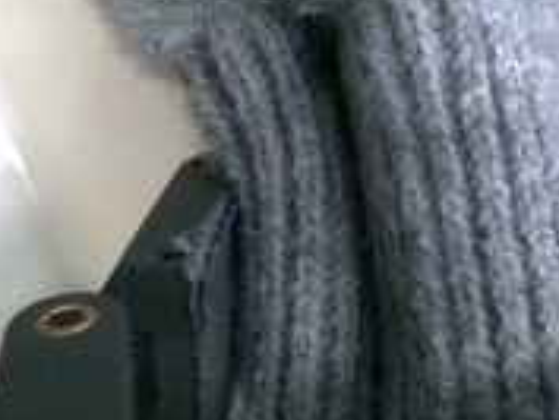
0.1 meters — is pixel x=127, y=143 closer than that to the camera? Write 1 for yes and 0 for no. 0
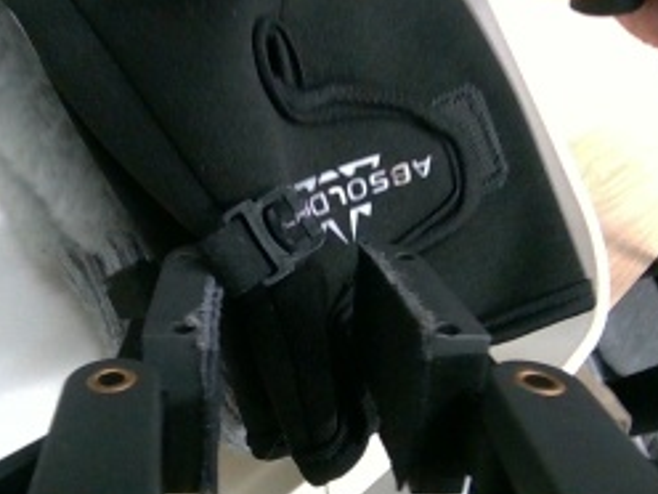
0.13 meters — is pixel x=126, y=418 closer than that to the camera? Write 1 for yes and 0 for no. 1
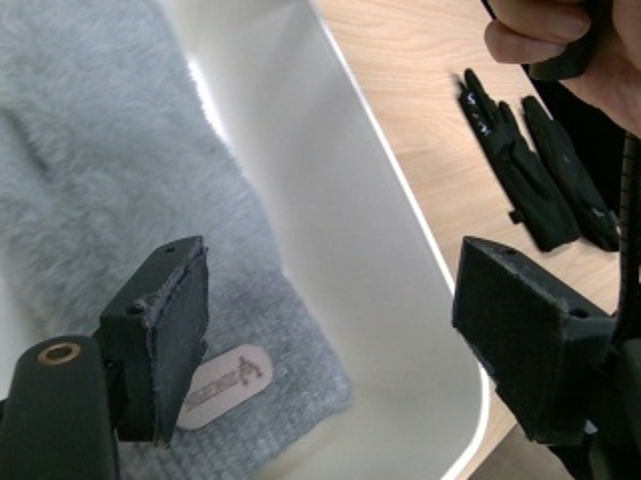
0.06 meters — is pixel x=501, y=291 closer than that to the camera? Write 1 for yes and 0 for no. 0
